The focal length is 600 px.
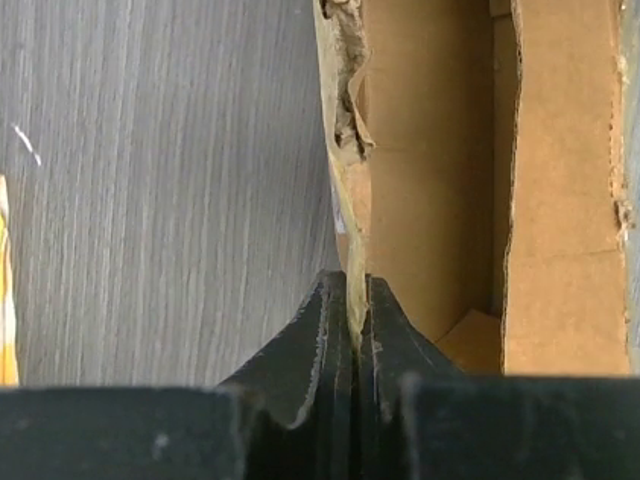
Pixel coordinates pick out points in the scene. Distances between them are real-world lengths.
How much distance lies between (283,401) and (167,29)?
0.252 meters

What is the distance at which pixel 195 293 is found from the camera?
0.999ft

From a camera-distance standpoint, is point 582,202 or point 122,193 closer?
point 582,202

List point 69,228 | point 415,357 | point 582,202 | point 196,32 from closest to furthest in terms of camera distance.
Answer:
point 415,357, point 582,202, point 196,32, point 69,228

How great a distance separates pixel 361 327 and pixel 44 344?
0.839 feet

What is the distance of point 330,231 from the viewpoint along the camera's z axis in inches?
11.55

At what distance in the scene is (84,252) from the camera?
30.6cm

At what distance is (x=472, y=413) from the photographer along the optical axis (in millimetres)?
33

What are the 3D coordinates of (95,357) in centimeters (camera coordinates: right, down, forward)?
(-11.4, 5.9, 31.4)

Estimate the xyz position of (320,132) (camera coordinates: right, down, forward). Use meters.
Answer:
(0.000, -0.052, 0.286)

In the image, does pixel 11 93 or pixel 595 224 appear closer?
pixel 595 224

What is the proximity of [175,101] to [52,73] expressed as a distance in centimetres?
6.1

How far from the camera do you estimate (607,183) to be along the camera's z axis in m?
0.196

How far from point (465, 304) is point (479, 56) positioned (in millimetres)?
112

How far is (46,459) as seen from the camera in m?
0.033

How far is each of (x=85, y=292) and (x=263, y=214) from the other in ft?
0.323

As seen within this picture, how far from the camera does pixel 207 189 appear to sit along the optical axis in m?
0.296

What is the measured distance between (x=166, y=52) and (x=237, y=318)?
134 mm

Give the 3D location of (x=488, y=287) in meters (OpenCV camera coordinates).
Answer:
(0.076, 0.022, 0.266)

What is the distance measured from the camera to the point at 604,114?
19.3 centimetres

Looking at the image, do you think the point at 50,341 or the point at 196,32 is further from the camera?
the point at 50,341

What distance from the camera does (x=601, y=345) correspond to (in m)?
0.196

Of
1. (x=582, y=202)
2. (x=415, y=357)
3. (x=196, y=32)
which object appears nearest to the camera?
(x=415, y=357)
